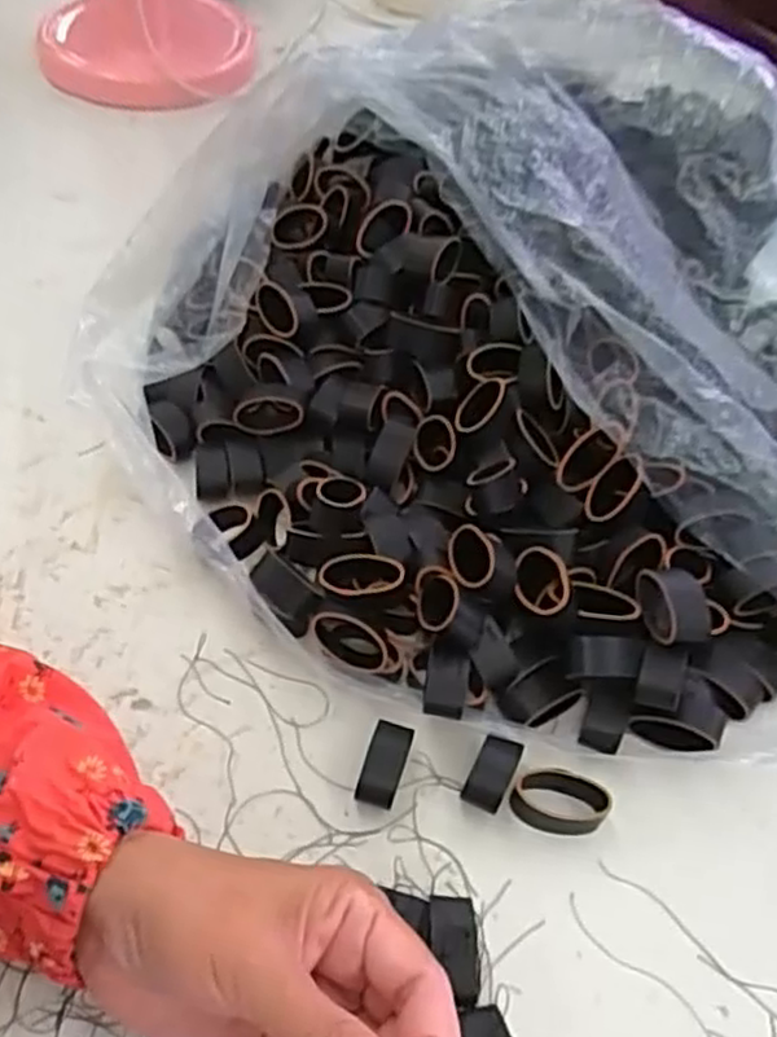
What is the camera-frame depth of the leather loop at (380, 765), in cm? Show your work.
Opposite edges: (396, 723), (370, 808)
True span parallel to the image plane ≈ 4.0 cm
Span in pixels = √((396 - 370)² + (808 - 723)²) = 89 px
Focal length ≈ 890 px
Depth = focal length × true span / span in pixels = 890 × 4.0 / 89 = 40.0 cm
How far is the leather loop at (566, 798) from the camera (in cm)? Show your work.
Opposite edges: (508, 802), (611, 802)
True span parallel to the image plane ≈ 4.6 cm
Span in pixels = 611 - 508 = 103 px
Depth = focal length × true span / span in pixels = 890 × 4.6 / 103 = 39.7 cm
